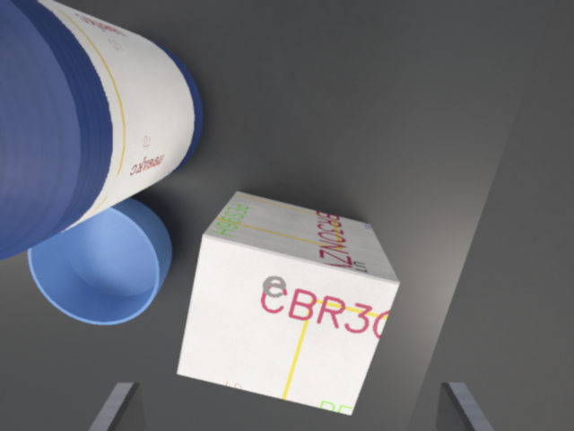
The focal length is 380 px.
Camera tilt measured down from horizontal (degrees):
73
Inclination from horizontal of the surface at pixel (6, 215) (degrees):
55
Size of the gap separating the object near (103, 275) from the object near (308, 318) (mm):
24
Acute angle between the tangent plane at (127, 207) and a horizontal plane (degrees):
85
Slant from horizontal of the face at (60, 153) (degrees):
55
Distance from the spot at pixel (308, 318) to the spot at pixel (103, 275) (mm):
127
